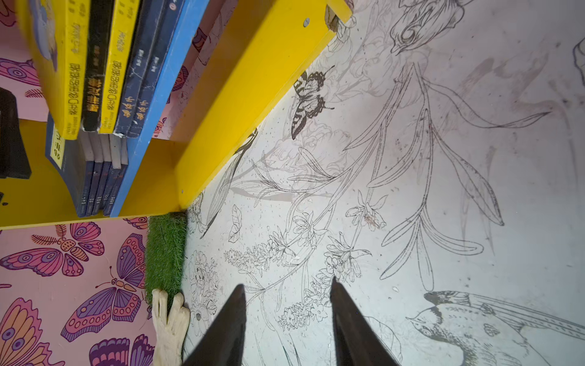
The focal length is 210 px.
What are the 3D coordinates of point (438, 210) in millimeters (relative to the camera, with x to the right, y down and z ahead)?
(123, 25, 166)

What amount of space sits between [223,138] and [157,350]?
1.962ft

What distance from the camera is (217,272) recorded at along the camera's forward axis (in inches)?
15.73

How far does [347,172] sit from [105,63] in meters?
0.240

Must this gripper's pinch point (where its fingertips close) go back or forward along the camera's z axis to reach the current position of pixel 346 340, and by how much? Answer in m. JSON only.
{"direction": "back", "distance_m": 0.022}

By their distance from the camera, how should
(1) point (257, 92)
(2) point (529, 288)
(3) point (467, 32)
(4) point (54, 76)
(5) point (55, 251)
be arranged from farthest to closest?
(5) point (55, 251) > (1) point (257, 92) > (4) point (54, 76) > (3) point (467, 32) > (2) point (529, 288)

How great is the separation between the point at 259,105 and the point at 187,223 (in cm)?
34.7

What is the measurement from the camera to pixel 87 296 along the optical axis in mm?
619

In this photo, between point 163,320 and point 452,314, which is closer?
point 452,314

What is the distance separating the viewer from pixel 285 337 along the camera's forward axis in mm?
274

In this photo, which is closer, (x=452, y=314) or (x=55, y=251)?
(x=452, y=314)

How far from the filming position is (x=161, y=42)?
184mm

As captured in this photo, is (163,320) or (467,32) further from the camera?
(163,320)

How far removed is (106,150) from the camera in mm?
290

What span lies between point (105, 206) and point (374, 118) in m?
0.477

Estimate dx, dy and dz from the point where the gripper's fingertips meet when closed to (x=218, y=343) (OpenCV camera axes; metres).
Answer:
(-0.020, -0.003, -0.031)

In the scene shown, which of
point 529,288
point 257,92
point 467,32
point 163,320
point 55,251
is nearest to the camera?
point 529,288

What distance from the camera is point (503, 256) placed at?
14.1 cm

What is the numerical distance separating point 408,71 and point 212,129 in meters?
0.335

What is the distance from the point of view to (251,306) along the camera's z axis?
0.324 metres

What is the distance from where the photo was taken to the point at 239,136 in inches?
13.40

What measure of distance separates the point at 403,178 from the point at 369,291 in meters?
0.108

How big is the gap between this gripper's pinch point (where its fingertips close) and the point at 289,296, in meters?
0.200

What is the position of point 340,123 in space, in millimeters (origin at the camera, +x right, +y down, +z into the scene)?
(59, -56, 228)

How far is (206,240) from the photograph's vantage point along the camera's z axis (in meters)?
0.435

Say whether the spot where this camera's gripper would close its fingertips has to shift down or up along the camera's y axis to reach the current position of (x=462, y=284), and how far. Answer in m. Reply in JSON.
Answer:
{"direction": "down", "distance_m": 0.024}

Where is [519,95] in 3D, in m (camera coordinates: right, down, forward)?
(0.156, -0.052, 0.138)
